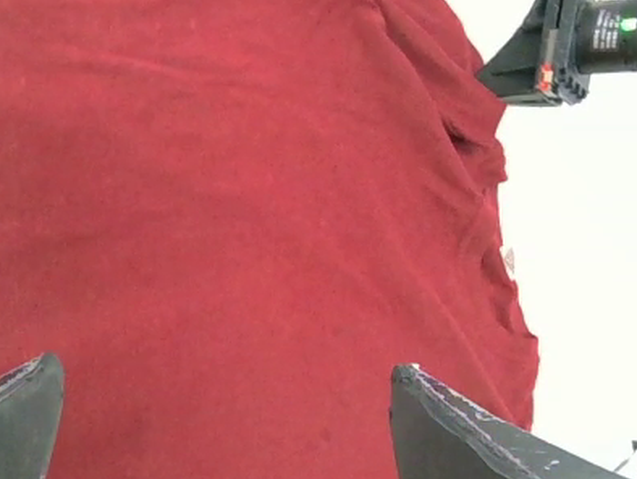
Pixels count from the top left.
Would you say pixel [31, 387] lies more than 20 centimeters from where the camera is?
Nope
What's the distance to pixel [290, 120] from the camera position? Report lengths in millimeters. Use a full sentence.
The camera is separated from pixel [290, 120] by 473 millimeters.
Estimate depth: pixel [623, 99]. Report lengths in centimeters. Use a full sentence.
The range from the camera to pixel [623, 99] is 74.5 centimeters.
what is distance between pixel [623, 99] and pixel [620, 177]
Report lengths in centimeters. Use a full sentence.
The estimated distance from pixel [620, 177] to pixel [623, 99] is 8.4 centimeters.
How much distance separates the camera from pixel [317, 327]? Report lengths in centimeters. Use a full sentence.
From where the picture was taken, pixel [317, 327] is about 45.2 centimeters away.
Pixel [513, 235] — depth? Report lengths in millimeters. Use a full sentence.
The distance between the lens and pixel [513, 235] is 655 millimeters.
